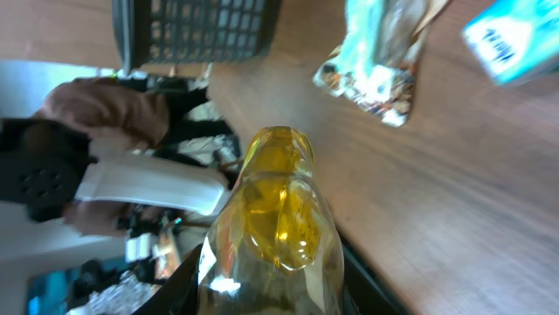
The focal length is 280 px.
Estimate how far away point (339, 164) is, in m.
0.46
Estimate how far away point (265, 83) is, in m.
0.64
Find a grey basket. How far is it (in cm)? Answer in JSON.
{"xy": [169, 31], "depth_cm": 48.7}
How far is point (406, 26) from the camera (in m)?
0.31
